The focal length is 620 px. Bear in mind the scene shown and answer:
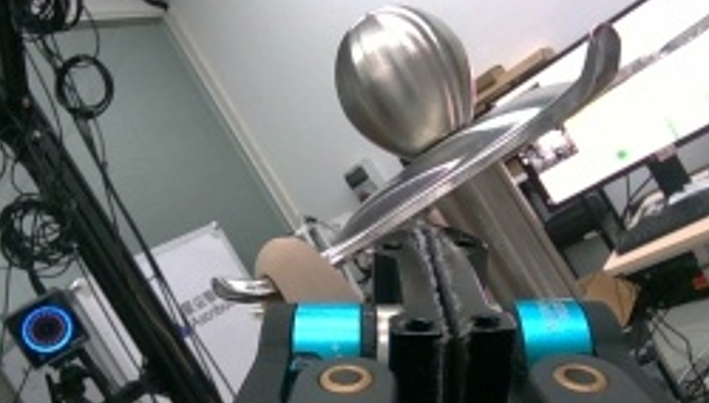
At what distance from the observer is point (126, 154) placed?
343.8 cm

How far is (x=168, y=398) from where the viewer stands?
1.48 meters

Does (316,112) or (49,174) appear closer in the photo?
(49,174)

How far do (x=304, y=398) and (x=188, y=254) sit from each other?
247.2 cm

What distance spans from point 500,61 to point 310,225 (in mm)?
1260

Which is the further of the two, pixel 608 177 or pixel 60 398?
pixel 608 177

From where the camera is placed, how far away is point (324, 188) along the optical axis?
3.78 metres

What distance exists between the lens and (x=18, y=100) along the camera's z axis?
4.933 ft

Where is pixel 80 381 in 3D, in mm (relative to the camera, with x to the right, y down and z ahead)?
(-595, 392, 1312)

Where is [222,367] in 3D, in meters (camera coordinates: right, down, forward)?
(-0.496, 0.626, 2.280)

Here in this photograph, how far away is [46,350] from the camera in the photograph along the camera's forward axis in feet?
4.05

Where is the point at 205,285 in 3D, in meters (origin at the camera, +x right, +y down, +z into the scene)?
(-0.589, 0.334, 2.430)

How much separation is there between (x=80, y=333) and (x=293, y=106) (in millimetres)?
2619

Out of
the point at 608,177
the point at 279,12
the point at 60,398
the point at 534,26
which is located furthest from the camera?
the point at 279,12

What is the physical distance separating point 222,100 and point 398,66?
402.1 cm

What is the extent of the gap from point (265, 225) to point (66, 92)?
2.38 metres

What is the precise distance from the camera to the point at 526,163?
5.728ft

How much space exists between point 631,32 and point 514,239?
1.60m

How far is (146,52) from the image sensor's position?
12.662 ft

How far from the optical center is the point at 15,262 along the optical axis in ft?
4.50

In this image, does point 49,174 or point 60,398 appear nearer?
point 60,398

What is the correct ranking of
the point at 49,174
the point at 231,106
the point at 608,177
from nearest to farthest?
the point at 49,174
the point at 608,177
the point at 231,106

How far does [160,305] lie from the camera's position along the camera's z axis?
150.0cm
